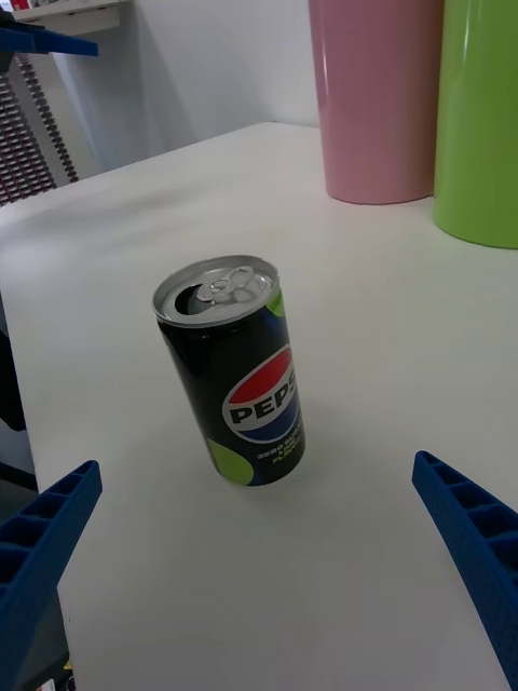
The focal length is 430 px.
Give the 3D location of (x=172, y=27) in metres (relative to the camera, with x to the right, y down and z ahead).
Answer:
(-0.217, -0.846, 1.102)

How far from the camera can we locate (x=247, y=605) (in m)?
0.170

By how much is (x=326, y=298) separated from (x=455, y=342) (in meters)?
0.105

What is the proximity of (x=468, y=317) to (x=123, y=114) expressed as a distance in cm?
185.2

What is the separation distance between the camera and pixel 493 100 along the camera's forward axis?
0.300m

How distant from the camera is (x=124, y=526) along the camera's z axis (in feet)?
0.682

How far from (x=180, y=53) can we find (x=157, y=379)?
117.1cm

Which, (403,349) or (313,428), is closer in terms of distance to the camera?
(313,428)

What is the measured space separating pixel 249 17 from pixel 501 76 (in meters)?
0.746

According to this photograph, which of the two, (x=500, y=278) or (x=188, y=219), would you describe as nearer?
(x=500, y=278)

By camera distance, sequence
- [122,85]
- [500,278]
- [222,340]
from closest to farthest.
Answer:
[222,340] < [500,278] < [122,85]

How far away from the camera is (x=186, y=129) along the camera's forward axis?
1305 millimetres

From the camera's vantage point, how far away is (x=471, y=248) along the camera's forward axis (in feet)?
1.182

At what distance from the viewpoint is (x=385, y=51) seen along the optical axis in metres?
0.379

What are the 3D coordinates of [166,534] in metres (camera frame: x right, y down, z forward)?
(-0.042, 0.088, 0.200)

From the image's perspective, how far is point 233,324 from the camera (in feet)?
0.506

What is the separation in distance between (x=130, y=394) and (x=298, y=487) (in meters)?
0.136

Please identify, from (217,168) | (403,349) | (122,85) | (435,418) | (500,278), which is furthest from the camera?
(122,85)

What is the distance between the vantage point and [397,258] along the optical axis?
0.369m

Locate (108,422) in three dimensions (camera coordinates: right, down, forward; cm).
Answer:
(-9.3, 4.7, 26.9)

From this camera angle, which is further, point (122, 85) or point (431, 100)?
point (122, 85)

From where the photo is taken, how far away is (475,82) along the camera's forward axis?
304mm

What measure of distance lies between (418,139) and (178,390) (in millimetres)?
350
